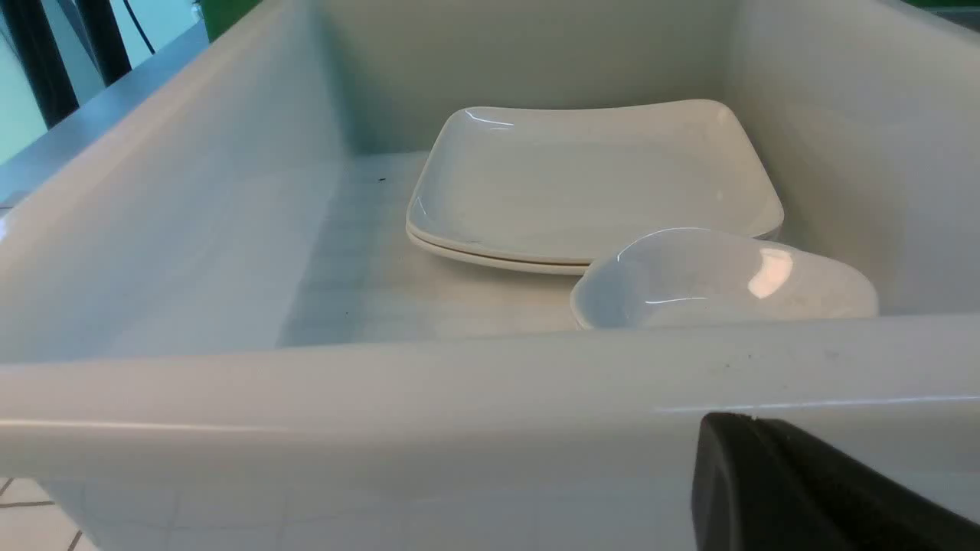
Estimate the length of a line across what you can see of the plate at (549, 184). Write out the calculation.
Physical size: about 22.9 cm
Edges: (416, 189), (768, 178)
Size in the image = sqrt((768 - 416)^2 + (189 - 178)^2) = 352 px
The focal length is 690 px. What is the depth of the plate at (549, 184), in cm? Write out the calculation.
Depth = focal length * physical size / size in the image = 690 * 22.9 / 352 = 44.9 cm
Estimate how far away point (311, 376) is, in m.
0.150
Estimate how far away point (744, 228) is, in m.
0.416
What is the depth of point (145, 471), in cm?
14.4
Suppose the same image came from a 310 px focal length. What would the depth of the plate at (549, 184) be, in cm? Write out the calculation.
Depth = focal length * physical size / size in the image = 310 * 22.9 / 352 = 20.2 cm
